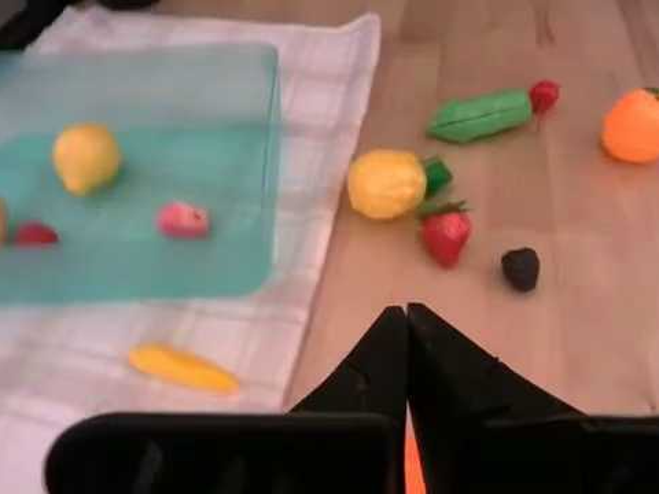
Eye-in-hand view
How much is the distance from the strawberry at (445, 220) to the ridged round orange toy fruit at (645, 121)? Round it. Roughly 7 inches in a straight line.
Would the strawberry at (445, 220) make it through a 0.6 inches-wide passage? Nope.
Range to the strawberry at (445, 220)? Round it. It's 11 inches away.
